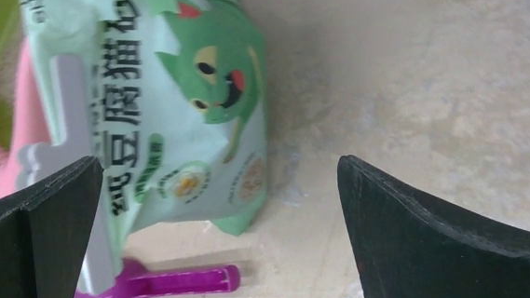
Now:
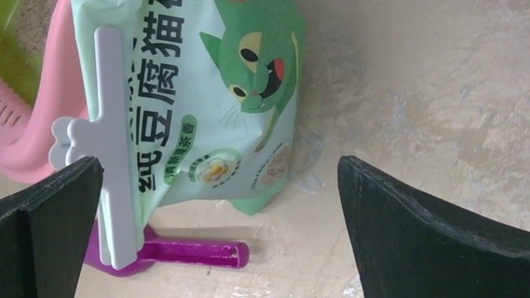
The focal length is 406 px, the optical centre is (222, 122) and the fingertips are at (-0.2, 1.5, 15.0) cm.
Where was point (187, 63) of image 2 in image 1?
[148, 83]
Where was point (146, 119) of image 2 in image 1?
[114, 143]
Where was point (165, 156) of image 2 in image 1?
[135, 177]
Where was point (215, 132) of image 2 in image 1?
[183, 147]
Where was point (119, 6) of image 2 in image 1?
[75, 34]
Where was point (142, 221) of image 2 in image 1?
[118, 245]
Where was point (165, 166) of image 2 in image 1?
[135, 185]
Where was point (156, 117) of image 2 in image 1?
[124, 140]
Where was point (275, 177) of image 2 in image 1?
[252, 190]
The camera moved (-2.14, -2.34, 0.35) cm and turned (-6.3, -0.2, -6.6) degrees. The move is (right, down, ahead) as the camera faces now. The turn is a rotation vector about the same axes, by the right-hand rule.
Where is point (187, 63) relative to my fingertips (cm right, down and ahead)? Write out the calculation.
Match in image 1: (148, 83)
Lens distortion: small
Corrected for the turn = (148, 83) rotated by (6.3, 0.2, 6.6) degrees = (156, 29)
Shift in y = 29 - 63 = -34 px
Pixels from centre = 29 - 122 = -93 px
Depth = (focal length * move down - pixels from centre * move ahead) / shift = (406 * (-2.34) - (-93) * 0.35) / (-34) = (-950.04 - (-32.55)) / (-34) = -917.49 / (-34) = 27.0 cm
Right of the camera = (x - centre x) * depth / focal length = (187 - 222) * 27.0 / 406 = -2.3 cm
Down from the camera = (y - centre y) * depth / focal length = (63 - 122) * 27.0 / 406 = -3.9 cm
From the fingertips = (right, down, depth) - fingertips = (-2.3, -3.9, 27.0) - (-0.2, 1.5, 15.0) = (-2.1, -5.4, 12.0) cm
Between the fingers? no
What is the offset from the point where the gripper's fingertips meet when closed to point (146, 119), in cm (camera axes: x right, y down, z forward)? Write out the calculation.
Match in image 1: (114, 143)
Lens distortion: small
Corrected for the turn = (114, 143) rotated by (6.3, 0.2, 6.6) degrees = (116, 86)
Shift in y = 86 - 119 = -33 px
Pixels from centre = 86 - 122 = -36 px
Depth = (focal length * move down - pixels from centre * move ahead) / shift = (406 * (-2.34) - (-36) * 0.35) / (-33) = (-950.04 - (-12.6)) / (-33) = -937.44 / (-33) = 28.4 cm
Right of the camera = (x - centre x) * depth / focal length = (146 - 222) * 28.4 / 406 = -5.3 cm
Down from the camera = (y - centre y) * depth / focal length = (119 - 122) * 28.4 / 406 = -0.2 cm
From the fingertips = (right, down, depth) - fingertips = (-5.3, -0.2, 28.4) - (-0.2, 1.5, 15.0) = (-5.1, -1.7, 13.4) cm
Between the fingers? no
